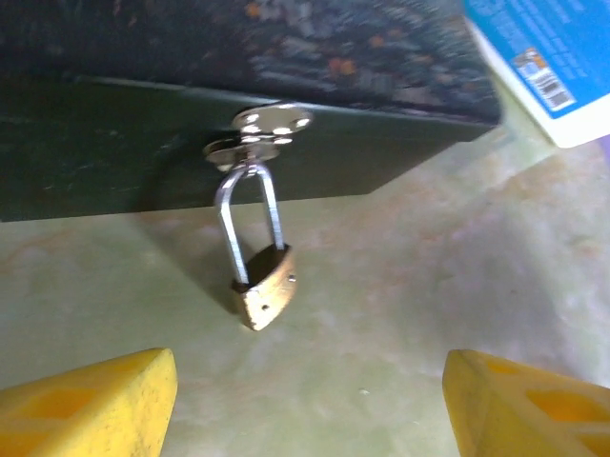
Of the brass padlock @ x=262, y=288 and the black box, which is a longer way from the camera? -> brass padlock
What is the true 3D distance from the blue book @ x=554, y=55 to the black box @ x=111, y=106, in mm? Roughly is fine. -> 406
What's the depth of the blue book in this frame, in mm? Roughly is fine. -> 346
